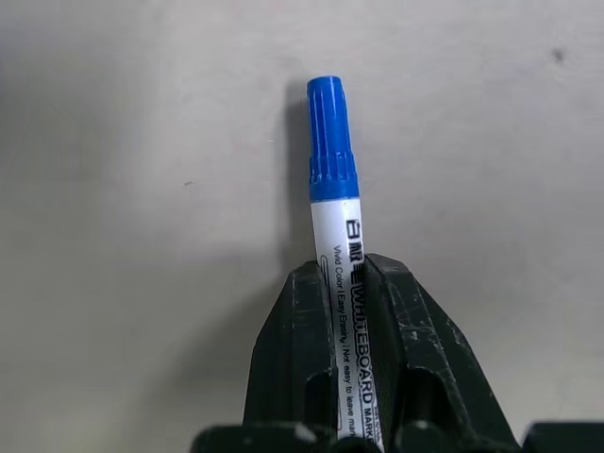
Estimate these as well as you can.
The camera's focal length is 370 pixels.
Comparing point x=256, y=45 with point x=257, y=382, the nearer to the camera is point x=257, y=382.
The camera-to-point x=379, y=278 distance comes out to 8.5 cm.
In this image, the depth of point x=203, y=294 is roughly 10.4 cm.
